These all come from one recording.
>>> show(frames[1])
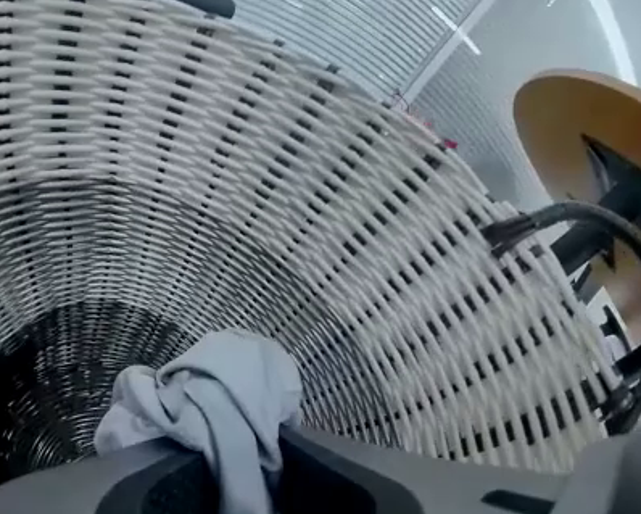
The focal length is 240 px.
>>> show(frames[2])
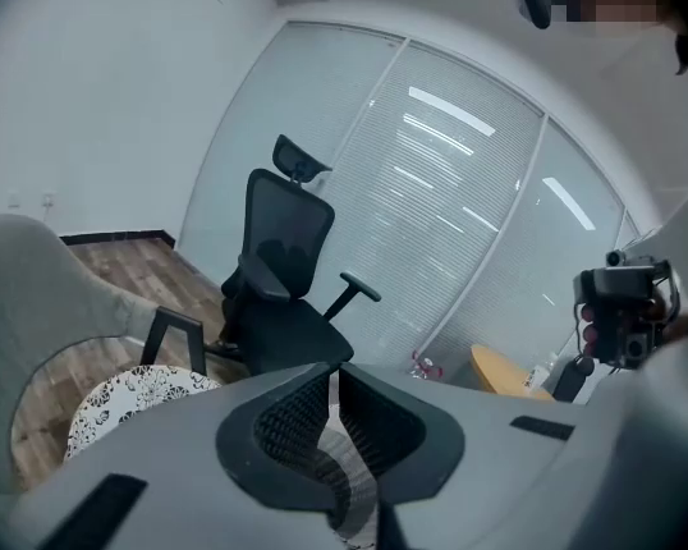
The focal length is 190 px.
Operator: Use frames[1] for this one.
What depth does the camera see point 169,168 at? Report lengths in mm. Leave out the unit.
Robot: 154
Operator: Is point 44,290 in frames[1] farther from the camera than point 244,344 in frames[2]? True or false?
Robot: False.
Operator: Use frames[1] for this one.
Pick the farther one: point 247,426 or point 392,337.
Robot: point 392,337
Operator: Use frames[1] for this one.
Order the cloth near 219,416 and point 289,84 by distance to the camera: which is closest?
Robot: cloth near 219,416
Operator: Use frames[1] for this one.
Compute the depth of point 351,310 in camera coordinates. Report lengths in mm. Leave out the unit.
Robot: 181
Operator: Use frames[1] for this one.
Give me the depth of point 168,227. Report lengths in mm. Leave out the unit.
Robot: 177
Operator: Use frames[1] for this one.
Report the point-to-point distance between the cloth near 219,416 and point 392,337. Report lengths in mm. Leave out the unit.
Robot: 130
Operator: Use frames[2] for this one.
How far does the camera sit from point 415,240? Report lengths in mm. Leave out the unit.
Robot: 1122
